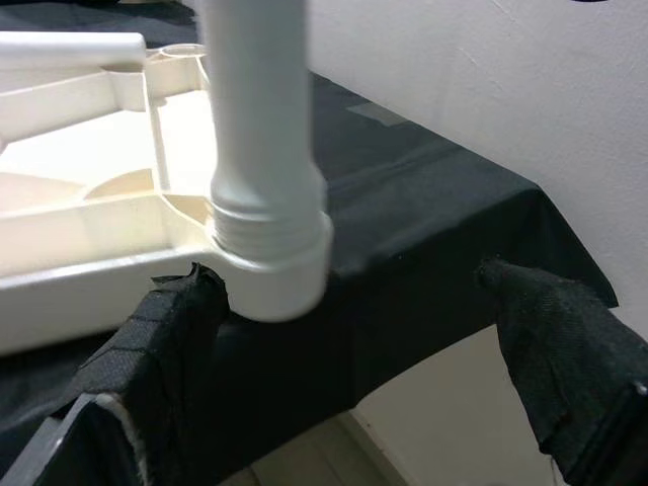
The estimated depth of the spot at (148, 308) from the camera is 3.0 inches.
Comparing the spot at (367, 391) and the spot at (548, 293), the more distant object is the spot at (367, 391).
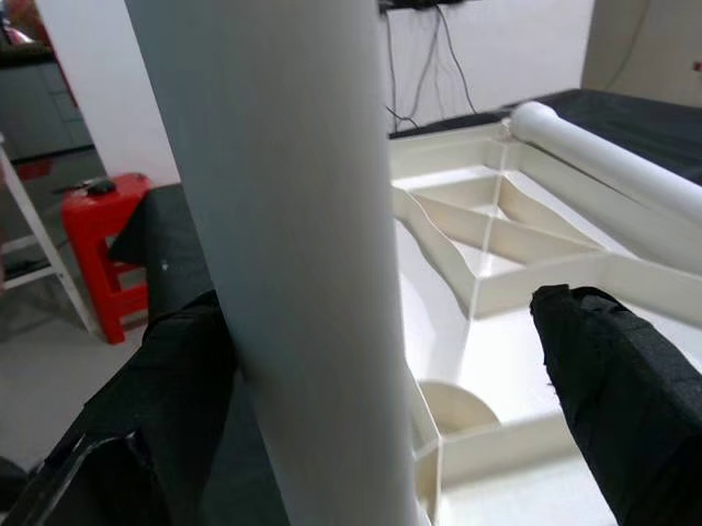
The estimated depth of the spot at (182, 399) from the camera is 2.7 inches.
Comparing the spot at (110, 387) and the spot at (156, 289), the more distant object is the spot at (156, 289).
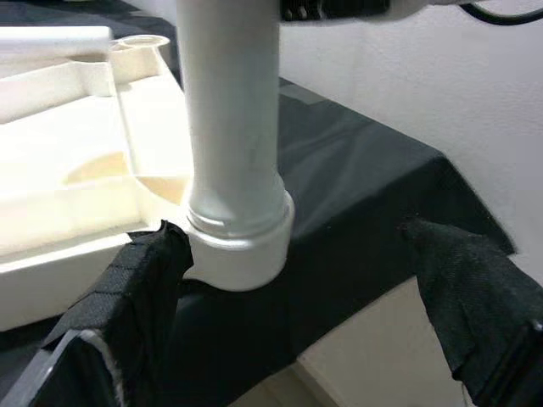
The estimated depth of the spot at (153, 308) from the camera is 3.0 inches.
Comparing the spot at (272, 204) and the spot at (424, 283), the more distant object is the spot at (272, 204).
